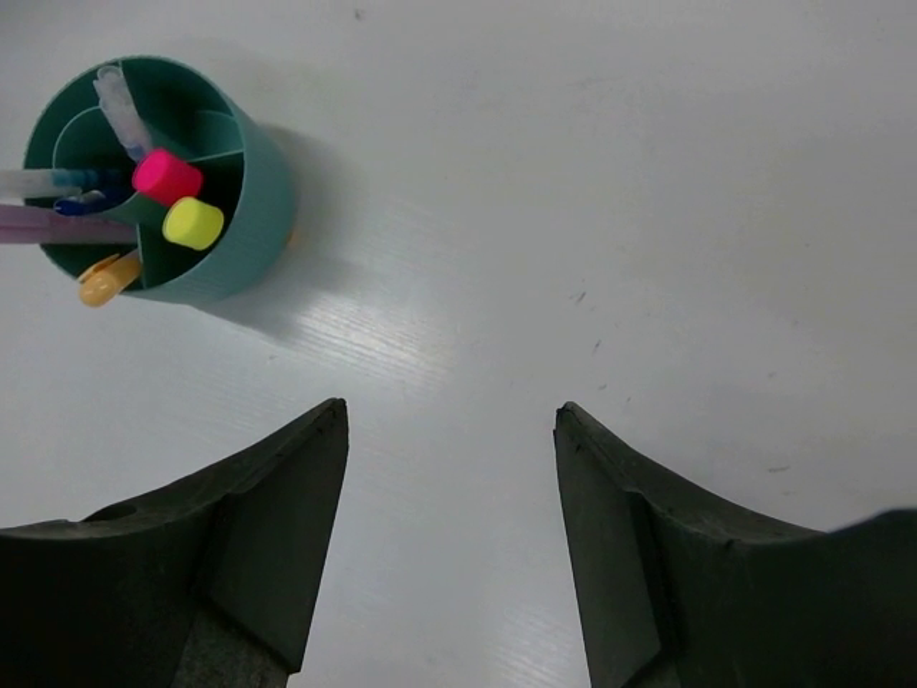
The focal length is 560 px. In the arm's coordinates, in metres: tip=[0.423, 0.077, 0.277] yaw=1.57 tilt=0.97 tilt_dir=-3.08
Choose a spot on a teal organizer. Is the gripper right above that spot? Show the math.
Teal organizer: at (192, 121)
Going straight down, the gripper lands at: (499, 401)
Gap right in the picture ≈ -0.221 m
Gap up in the picture ≈ 0.205 m
Picture right, in the arm's axes = (cos(yaw), sin(yaw)) = (cos(1.57), sin(1.57)) = (0.001, 1.000)
Picture up, in the arm's axes = (-sin(yaw), cos(yaw)) = (-1.000, 0.001)
Move = gap right * picture right + gap up * picture up = -0.221 * (0.001, 1.000) + 0.205 * (-1.000, 0.001) = (-0.205, -0.221) m
Goal = tip + move = (0.423, 0.077) + (-0.205, -0.221) = (0.218, -0.144) m
Length of the move = sqrt((-0.205)^2 + (-0.221)^2) = 0.301 m
Lined up (within 0.02 m)? 0.301 >= 0.02, so no
